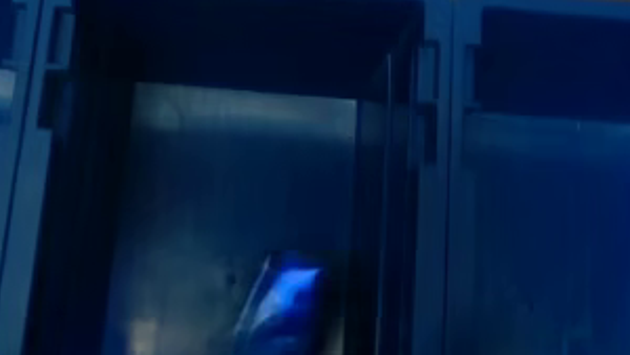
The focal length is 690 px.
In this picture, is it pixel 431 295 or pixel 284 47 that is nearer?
pixel 431 295

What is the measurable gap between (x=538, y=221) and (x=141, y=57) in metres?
0.146

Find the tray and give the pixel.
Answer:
[45, 13]

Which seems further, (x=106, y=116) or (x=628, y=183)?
(x=628, y=183)

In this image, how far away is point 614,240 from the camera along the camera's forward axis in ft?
0.808

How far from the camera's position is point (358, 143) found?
0.240m

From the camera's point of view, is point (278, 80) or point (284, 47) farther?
point (278, 80)

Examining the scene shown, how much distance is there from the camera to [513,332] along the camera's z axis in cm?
23.7

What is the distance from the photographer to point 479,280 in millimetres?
239

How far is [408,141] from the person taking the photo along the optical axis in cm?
17.6

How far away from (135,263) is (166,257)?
0.035ft

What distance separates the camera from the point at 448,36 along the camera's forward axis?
6.71 inches

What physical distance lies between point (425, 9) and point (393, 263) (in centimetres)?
6.4

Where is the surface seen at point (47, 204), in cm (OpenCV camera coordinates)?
(-6.1, 0.6, 15.3)

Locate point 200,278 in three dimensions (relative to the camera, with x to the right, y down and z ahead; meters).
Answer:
(-0.038, 0.034, 0.228)

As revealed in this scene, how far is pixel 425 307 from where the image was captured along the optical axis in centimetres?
15.7

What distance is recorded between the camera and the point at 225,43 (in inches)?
8.03

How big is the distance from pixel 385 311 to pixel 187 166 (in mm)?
90
